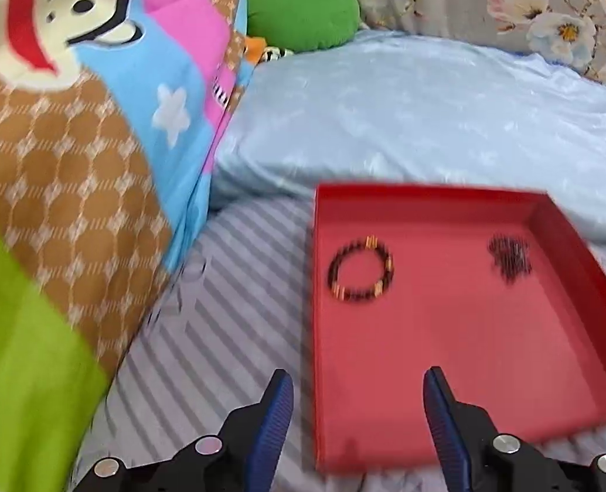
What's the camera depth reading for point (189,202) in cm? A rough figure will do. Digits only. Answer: 38
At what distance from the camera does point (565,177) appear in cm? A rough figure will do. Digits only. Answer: 36
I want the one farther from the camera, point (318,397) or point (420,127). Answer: point (420,127)
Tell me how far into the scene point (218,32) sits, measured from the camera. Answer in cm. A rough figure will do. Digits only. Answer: 42
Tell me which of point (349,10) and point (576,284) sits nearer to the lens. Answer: point (576,284)
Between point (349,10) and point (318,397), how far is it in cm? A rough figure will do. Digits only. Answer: 100
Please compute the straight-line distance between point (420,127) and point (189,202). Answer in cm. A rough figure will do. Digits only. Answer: 30
